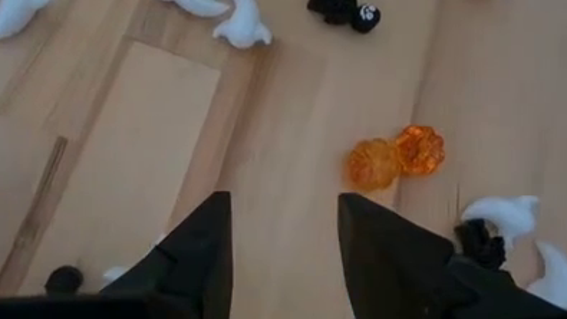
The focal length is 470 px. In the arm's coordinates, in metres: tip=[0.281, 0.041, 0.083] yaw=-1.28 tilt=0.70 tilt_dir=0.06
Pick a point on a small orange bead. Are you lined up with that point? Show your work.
Small orange bead: at (371, 163)
Spot straight below the gripper: (245, 250)
Error right in the picture: about 0.053 m
Error up in the picture: about 0.037 m
Picture right, in the arm's axes = (cos(yaw), sin(yaw)) = (cos(-1.28), sin(-1.28)) = (0.287, -0.958)
Picture up, in the arm's axes = (-sin(yaw), cos(yaw)) = (0.958, 0.287)
Move = error right * picture right + error up * picture up = 0.053 * (0.287, -0.958) + 0.037 * (0.958, 0.287) = (0.051, -0.040) m
New position = tip + move = (0.281, 0.041) + (0.051, -0.040) = (0.332, 0.001) m
Length of the move = sqrt(0.051^2 + (-0.040)^2) = 0.065 m
Lined up (within 0.02 m)? 0.065 >= 0.02, so no
